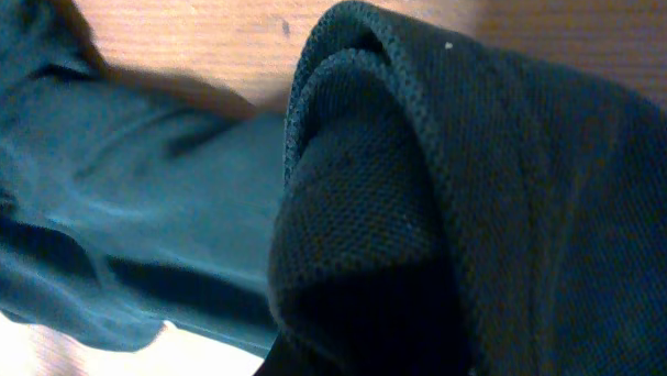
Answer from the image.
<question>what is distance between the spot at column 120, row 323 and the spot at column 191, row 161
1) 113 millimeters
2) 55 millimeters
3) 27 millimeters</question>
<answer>1) 113 millimeters</answer>
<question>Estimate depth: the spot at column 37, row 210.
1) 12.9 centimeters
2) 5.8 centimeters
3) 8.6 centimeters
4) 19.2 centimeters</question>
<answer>4) 19.2 centimeters</answer>
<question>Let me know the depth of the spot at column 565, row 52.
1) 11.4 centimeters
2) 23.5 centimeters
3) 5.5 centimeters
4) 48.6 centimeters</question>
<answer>1) 11.4 centimeters</answer>
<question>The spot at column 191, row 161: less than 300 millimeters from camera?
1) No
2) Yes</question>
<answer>2) Yes</answer>
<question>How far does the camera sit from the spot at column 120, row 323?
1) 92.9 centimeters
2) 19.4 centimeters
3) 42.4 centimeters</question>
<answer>2) 19.4 centimeters</answer>
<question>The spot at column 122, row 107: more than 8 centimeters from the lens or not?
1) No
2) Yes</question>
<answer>2) Yes</answer>
